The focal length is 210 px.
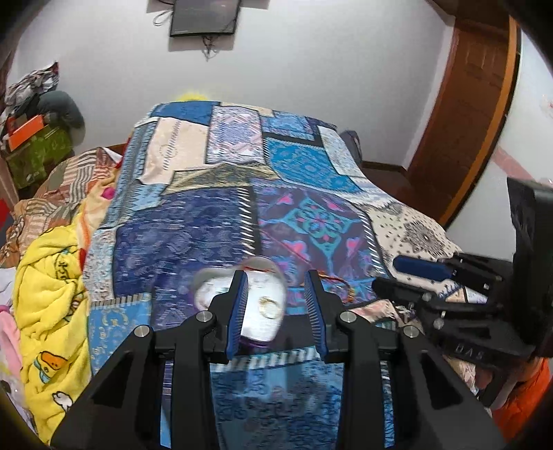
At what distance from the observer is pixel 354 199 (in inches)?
17.53

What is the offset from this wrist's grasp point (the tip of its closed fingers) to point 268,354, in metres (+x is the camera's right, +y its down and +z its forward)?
(-0.009, 0.092, 0.047)

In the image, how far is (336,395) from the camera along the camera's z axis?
0.150m

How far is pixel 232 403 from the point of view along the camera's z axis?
133 mm

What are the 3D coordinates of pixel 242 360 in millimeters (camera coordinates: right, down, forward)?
(-32, 127, 166)

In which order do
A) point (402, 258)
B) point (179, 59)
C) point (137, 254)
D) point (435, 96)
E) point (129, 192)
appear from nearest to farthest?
point (402, 258), point (137, 254), point (129, 192), point (179, 59), point (435, 96)

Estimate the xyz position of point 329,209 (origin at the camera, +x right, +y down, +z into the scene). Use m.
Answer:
(0.089, -0.023, 0.354)

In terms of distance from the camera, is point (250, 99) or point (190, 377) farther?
point (250, 99)

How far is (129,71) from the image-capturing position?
0.824m

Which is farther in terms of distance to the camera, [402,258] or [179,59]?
[179,59]

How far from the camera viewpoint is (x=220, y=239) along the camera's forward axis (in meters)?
0.270

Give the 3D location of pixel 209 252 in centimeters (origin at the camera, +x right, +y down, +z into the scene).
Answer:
(-8.4, 3.6, 25.2)

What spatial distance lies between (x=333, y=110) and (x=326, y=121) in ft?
0.335

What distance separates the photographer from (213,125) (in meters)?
0.609

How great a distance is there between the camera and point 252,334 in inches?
6.47

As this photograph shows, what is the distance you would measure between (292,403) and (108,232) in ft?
1.058

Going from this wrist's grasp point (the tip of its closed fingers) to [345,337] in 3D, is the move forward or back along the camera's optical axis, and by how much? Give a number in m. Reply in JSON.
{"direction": "back", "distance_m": 0.065}

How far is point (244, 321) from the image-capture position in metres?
0.178

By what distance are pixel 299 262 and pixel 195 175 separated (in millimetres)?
312

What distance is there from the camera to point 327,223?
317mm

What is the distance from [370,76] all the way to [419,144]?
2.993 feet

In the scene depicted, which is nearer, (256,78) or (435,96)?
(256,78)

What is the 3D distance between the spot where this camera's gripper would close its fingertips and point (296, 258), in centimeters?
14.8

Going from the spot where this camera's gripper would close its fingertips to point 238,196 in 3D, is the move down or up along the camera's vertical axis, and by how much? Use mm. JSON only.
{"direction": "up", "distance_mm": 75}

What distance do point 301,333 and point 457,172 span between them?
1.954m

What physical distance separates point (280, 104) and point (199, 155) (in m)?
1.048

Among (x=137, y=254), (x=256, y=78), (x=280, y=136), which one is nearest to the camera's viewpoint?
(x=137, y=254)
